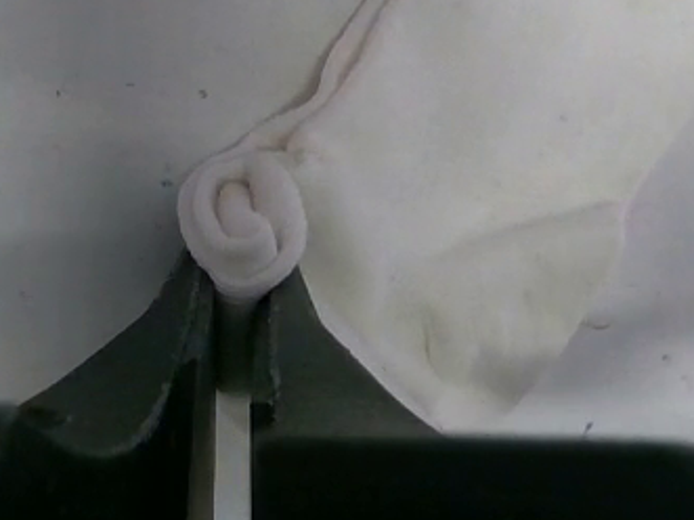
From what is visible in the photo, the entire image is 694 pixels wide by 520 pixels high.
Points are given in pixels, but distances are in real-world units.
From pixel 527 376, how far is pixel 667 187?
0.062m

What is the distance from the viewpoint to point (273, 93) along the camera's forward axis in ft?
0.489

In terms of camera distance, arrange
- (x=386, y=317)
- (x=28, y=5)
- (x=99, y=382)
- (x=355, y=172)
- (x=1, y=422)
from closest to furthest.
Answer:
(x=1, y=422), (x=99, y=382), (x=28, y=5), (x=355, y=172), (x=386, y=317)

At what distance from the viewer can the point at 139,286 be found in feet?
0.499

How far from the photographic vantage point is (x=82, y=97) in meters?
0.131

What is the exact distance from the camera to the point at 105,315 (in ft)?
0.495

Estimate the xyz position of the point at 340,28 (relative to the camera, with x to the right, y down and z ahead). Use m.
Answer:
(-0.001, -0.043, 0.150)

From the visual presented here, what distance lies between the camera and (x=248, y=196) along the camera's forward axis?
0.486 feet

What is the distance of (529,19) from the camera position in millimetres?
172

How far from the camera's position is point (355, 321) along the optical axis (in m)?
0.181

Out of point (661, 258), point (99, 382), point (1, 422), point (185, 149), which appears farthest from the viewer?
point (661, 258)

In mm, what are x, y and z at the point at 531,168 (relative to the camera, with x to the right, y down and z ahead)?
(42, -21, 192)

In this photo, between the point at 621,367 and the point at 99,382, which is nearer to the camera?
the point at 99,382

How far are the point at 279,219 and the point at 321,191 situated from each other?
0.054ft

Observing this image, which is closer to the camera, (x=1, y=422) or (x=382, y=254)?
(x=1, y=422)

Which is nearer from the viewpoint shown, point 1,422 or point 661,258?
point 1,422

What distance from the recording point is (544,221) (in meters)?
0.202

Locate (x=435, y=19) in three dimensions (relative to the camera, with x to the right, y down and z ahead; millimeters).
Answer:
(17, -47, 160)

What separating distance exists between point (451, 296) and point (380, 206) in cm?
3.4

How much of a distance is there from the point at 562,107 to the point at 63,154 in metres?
0.112

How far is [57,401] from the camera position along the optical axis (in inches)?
3.15

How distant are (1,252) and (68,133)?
2.3cm

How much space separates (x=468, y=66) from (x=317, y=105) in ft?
0.117
